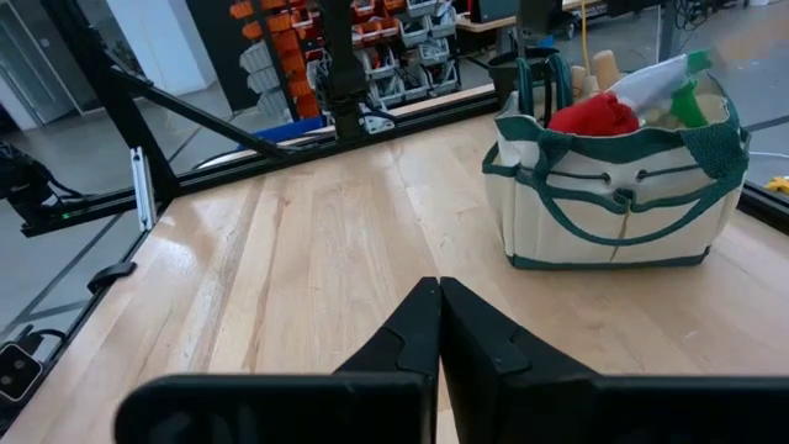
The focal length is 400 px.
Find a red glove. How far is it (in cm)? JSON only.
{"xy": [598, 116], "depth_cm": 28.2}
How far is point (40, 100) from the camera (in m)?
4.75
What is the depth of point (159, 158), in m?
0.72
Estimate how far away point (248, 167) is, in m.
0.76
